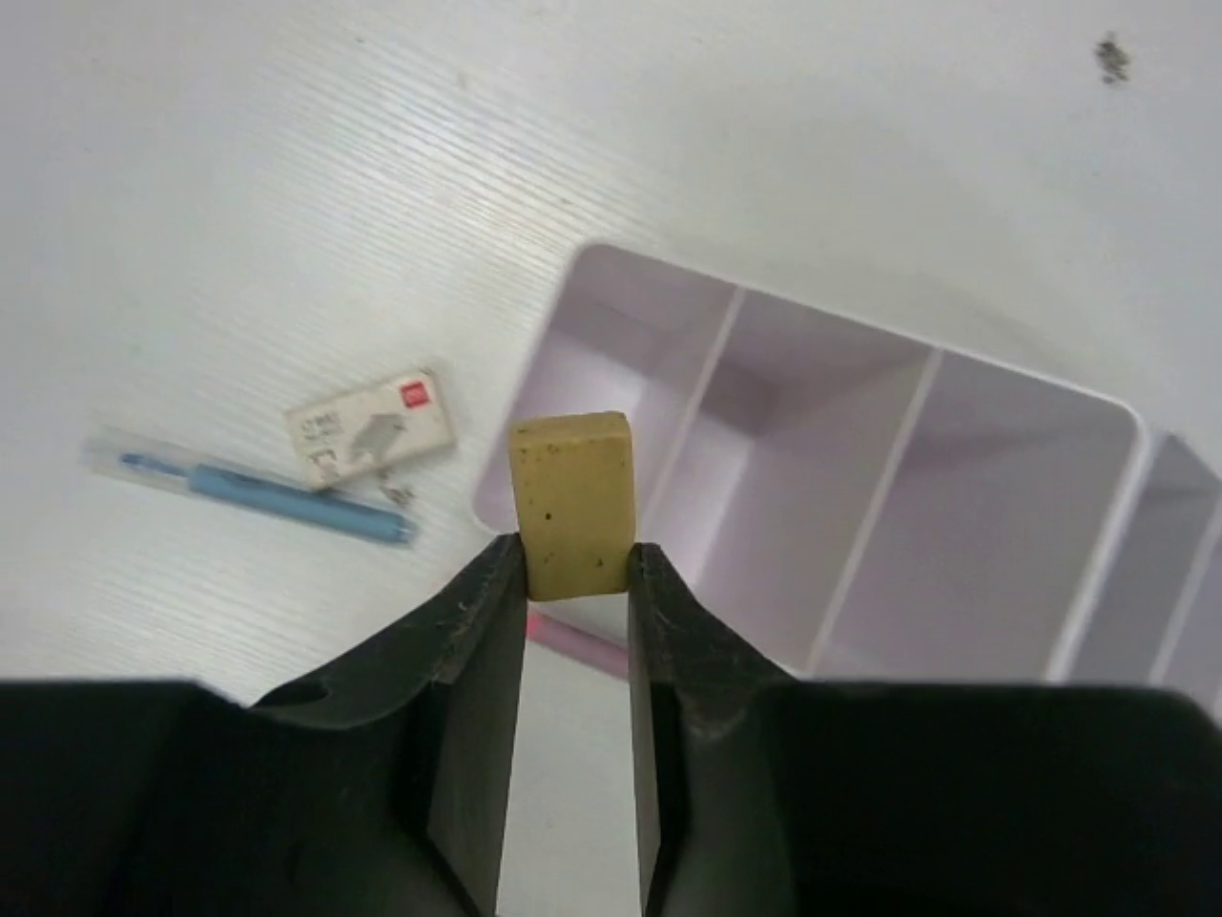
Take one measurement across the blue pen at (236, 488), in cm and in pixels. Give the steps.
Physical span: about 11.1 cm
Endpoints: (116, 457), (414, 534)
Apparent span = sqrt((414 - 116)^2 + (534 - 457)^2) = 308 px
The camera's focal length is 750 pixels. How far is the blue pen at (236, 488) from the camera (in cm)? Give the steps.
Depth = focal length * physical span / apparent span = 750 * 11.1 / 308 = 27.0 cm
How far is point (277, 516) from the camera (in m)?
0.278
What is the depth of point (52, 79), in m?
0.262
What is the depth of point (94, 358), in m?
0.267
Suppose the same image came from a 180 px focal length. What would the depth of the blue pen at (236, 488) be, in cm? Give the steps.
Depth = focal length * physical span / apparent span = 180 * 11.1 / 308 = 6.5 cm
